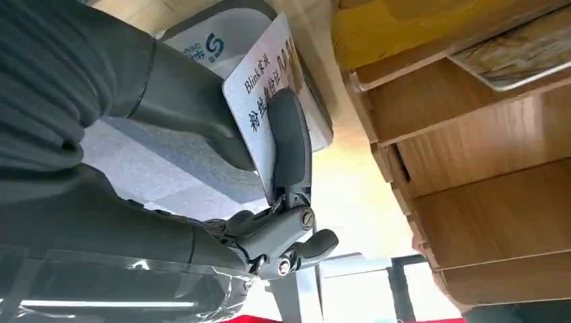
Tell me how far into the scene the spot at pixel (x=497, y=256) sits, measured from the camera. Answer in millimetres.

Approximately 167 millimetres

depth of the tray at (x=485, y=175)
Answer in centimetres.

Approximately 18.8 centimetres

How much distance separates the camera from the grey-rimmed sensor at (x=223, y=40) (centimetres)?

Approximately 14.5 centimetres

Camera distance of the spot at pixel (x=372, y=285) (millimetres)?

Approximately 3328 millimetres

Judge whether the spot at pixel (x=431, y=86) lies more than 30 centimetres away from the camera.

No

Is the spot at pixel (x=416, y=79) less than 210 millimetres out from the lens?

Yes

